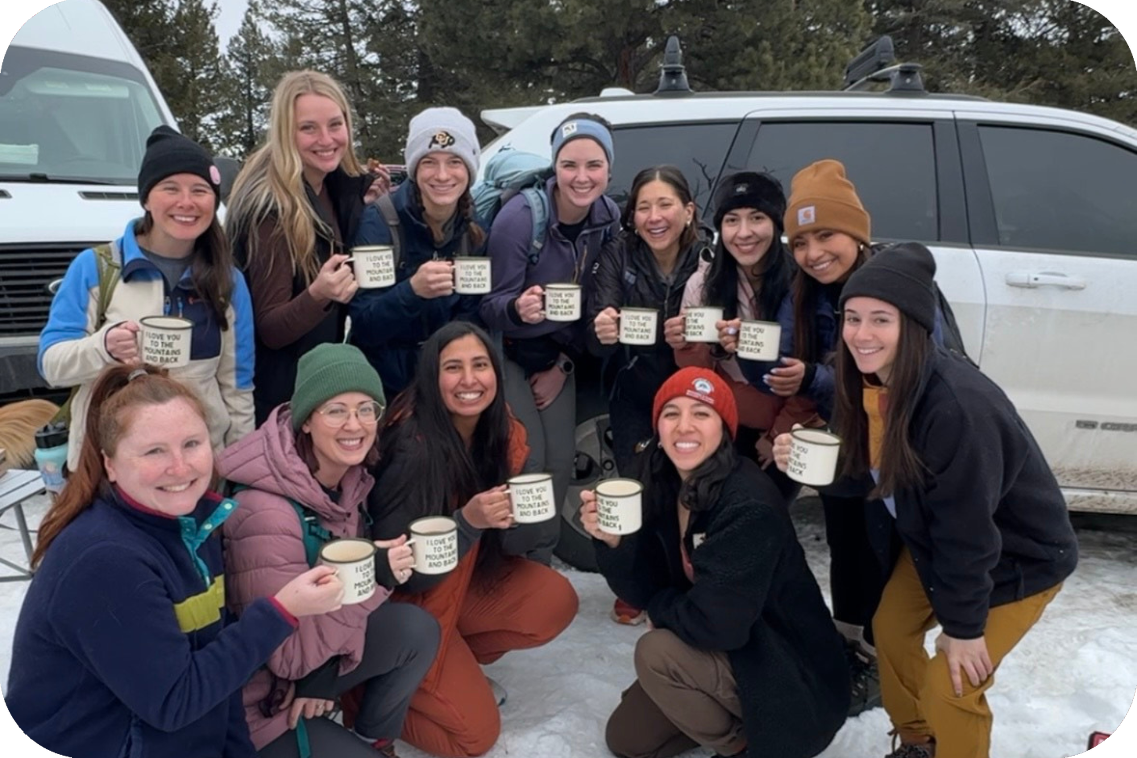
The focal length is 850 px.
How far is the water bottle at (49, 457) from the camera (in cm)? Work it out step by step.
Edge pixels: (52, 421), (49, 493)
Real size ~ 26.0 cm
Size in the image = sqrt((52 - 49)**2 + (493 - 421)**2) = 72 px
Depth = focal length * real size / size in the image = 850 * 26.0 / 72 = 306.9 cm
